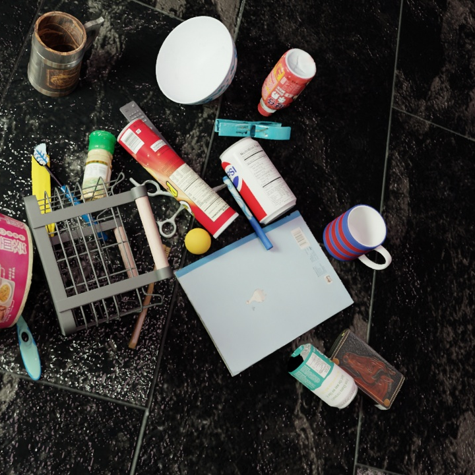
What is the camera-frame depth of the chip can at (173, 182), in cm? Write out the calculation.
Edge pixels: (125, 126), (227, 227)
Physical size across the line of sight ≈ 22.0 cm
Size in pixels = √((227 - 125)² + (227 - 126)²) = 144 px
Focal length ≈ 610 px
Depth = focal length · physical size / size in pixels = 610 · 22.0 / 144 = 93.2 cm
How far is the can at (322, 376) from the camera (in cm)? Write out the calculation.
Edge pixels: (292, 353), (352, 401)
Physical size across the line of sight ≈ 11.5 cm
Size in pixels = √((352 - 292)² + (401 - 353)²) = 77 px
Depth = focal length · physical size / size in pixels = 610 · 11.5 / 77 = 91.1 cm
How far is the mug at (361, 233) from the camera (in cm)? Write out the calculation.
Edge pixels: (322, 237), (386, 237)
Physical size across the line of sight ≈ 10.4 cm
Size in pixels = 386 - 322 = 64 px
Depth = focal length · physical size / size in pixels = 610 · 10.4 / 64 = 99.1 cm
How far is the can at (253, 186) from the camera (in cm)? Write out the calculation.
Edge pixels: (232, 144), (281, 215)
Physical size across the line of sight ≈ 13.9 cm
Size in pixels = √((281 - 232)² + (215 - 144)²) = 86 px
Depth = focal length · physical size / size in pixels = 610 · 13.9 / 86 = 98.6 cm
